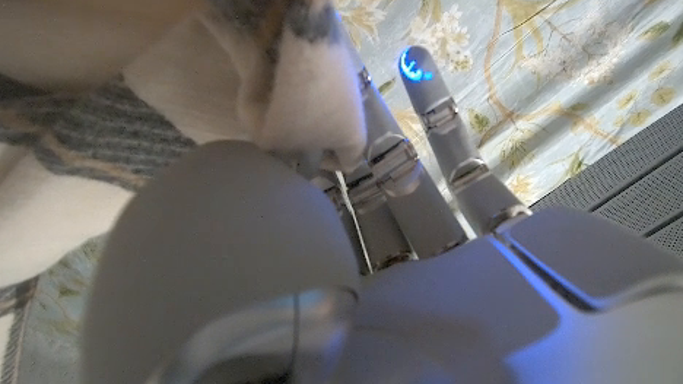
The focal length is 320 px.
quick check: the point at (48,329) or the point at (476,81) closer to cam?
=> The point at (476,81).
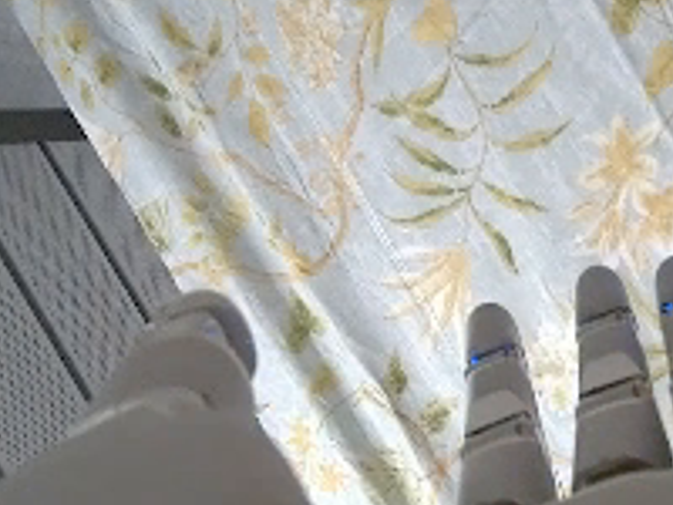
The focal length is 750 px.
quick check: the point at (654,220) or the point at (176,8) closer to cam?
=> The point at (654,220).
